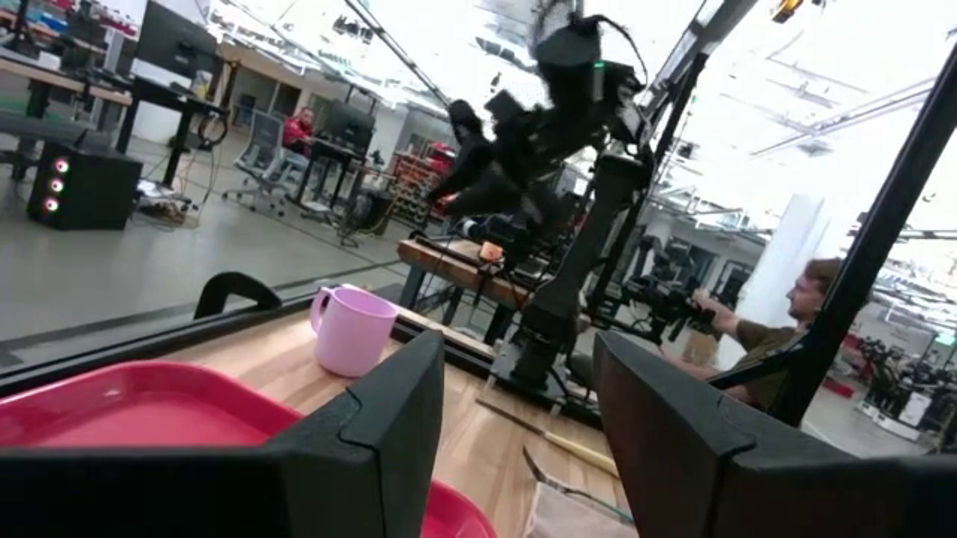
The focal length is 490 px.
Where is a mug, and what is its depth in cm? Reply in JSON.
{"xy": [353, 316], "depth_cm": 58.0}
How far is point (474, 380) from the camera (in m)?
0.751
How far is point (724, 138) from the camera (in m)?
4.546
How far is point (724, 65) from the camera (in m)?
3.925
